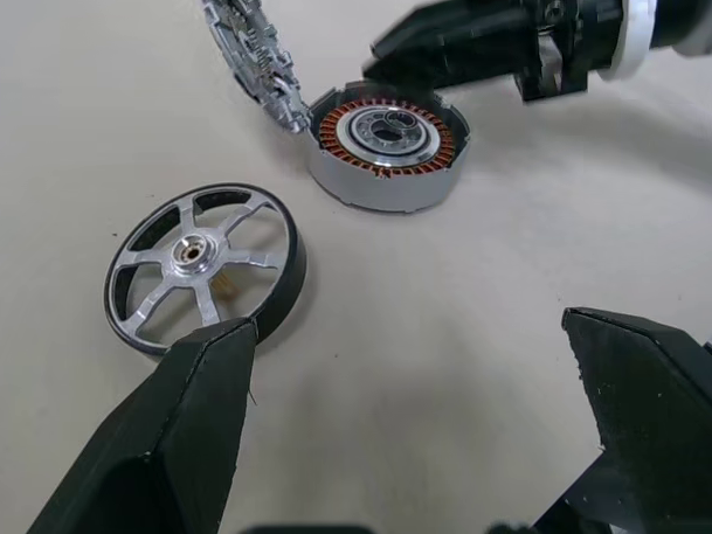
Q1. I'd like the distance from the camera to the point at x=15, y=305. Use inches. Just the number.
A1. 7.6

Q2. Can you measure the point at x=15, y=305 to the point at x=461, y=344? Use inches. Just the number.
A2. 7.4

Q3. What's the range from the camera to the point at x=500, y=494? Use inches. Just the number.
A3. 6.6

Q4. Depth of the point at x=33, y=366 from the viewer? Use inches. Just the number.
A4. 7.0

